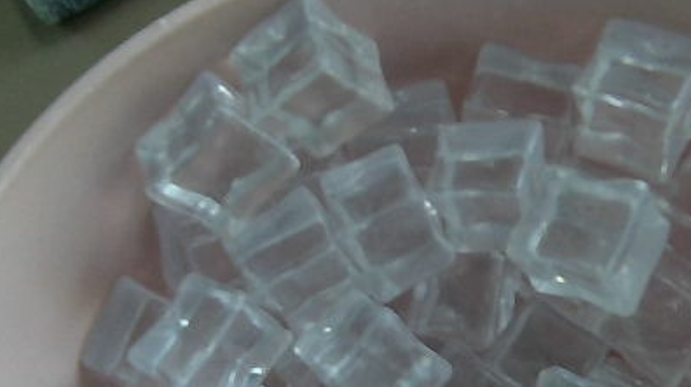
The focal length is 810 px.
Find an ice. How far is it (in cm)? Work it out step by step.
Position in the image: (311, 74)
Endpoints: (264, 21), (354, 134)
Apparent size = sqrt((354 - 264)^2 + (134 - 21)^2) = 144 px
Physical size: about 2.8 cm
Depth = focal length * physical size / apparent size = 810 * 2.8 / 144 = 15.8 cm
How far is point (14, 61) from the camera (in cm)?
26.7
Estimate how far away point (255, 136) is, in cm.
16.7
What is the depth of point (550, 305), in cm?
16.7
